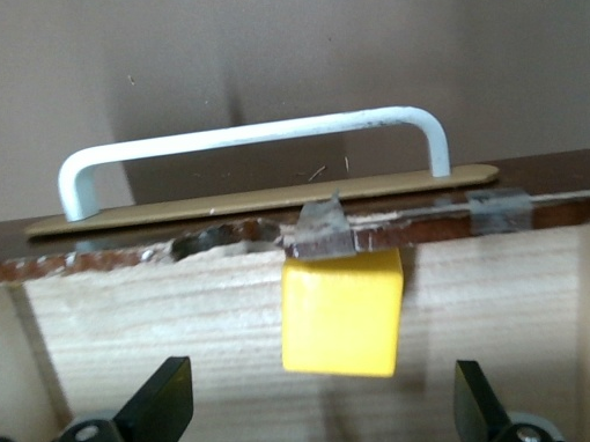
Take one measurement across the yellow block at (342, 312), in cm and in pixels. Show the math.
Actual size ≈ 4.9 cm
Endpoints: (282, 312), (399, 312)
Apparent size = 399 - 282 = 117 px
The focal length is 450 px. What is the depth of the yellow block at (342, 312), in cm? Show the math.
Distance from the camera = focal length · actual size / apparent size = 450 · 4.9 / 117 = 18.8 cm
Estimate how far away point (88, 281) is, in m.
0.243
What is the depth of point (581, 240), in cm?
22.7
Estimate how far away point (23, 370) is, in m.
0.250
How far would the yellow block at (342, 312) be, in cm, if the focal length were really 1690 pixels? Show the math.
Distance from the camera = focal length · actual size / apparent size = 1690 · 4.9 / 117 = 70.8 cm
